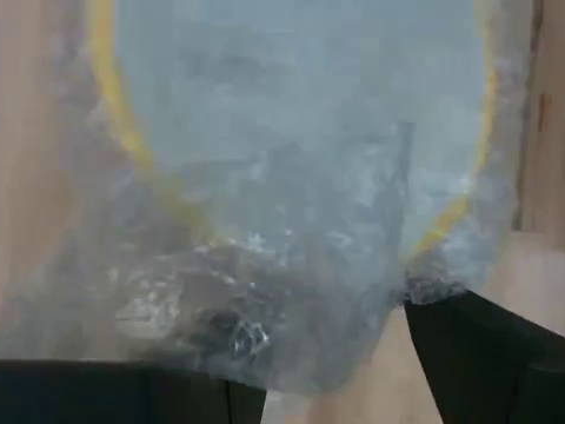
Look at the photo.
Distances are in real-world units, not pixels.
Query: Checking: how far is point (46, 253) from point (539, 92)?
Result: 12.2 inches
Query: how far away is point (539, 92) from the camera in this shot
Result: 10.2 inches
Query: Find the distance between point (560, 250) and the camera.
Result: 10.5 inches
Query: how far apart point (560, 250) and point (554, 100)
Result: 4.3 inches
